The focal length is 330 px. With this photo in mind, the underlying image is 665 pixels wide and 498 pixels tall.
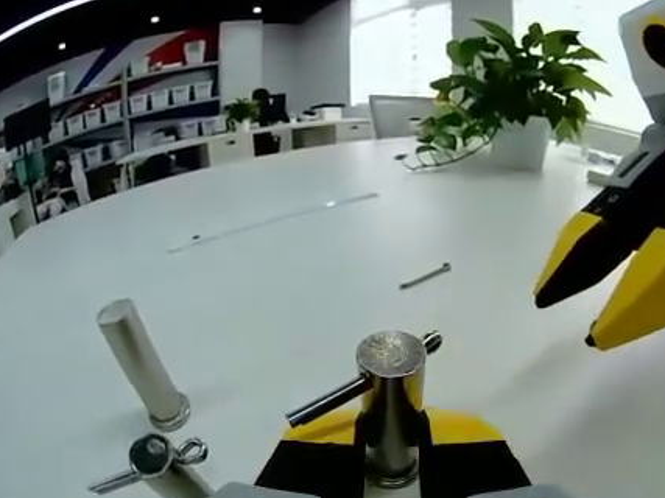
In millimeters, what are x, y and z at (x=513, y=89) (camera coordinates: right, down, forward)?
(355, -337, 545)

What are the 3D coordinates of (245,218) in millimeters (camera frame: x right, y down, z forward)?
(-115, -40, 421)

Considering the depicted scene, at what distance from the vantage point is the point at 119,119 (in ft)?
12.944

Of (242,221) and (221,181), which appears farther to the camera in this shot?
(221,181)

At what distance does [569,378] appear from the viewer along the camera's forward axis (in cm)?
13.4

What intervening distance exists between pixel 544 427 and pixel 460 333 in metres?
0.081

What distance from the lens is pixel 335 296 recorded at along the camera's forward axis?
0.780 ft

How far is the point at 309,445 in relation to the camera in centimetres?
7.8

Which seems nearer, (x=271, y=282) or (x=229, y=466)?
(x=229, y=466)

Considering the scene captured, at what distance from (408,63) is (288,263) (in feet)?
12.200

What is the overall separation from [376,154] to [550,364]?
753mm

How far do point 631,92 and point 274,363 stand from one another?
2.546 m

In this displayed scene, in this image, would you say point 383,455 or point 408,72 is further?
point 408,72

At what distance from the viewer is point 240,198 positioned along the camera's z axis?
0.520 metres

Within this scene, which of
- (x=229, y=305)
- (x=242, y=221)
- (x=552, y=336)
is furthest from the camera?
(x=242, y=221)

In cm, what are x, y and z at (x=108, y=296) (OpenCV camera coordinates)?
(-21.9, 4.1, 26.3)

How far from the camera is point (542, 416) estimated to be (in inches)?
4.69

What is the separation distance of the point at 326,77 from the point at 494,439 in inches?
213.65

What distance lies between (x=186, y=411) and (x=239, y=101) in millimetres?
3548

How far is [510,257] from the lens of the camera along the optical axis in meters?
0.268

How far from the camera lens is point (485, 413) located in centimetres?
12.9

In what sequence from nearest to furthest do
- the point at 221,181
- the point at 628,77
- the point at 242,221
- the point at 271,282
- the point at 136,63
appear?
the point at 271,282
the point at 242,221
the point at 221,181
the point at 628,77
the point at 136,63

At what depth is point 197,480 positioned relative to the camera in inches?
2.67
